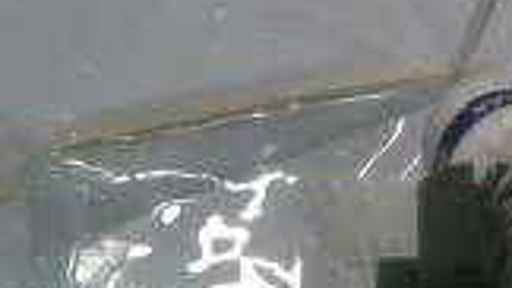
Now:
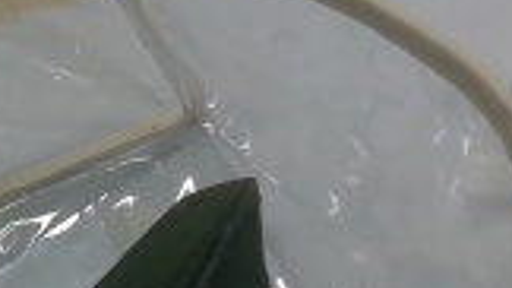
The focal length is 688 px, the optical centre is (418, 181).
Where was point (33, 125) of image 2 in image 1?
[305, 38]
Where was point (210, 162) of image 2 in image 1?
hidden
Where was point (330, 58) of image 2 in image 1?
out of view
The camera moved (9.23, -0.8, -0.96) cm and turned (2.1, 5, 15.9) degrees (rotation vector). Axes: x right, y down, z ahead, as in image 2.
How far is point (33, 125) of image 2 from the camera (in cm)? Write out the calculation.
Match in image 1: (305, 38)
Lens distortion: small
Without the rotation = (305, 38) rotated by (-2.1, -5, -15.9) degrees = (212, 106)
Shift in x = 212 - 33 = 179 px
Pixels from centre = 212 - 418 = -206 px
Depth = (focal length · move right - pixels from centre · move ahead) / shift = (688 · 9.23 - (-206) · (-0.96)) / 179 = (6350.24 - 197.76) / 179 = 6152.48 / 179 = 34.4 cm
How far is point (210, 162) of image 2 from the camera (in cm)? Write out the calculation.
Match in image 1: hidden, so can't triangulate
Depth ≈ 35.5 cm
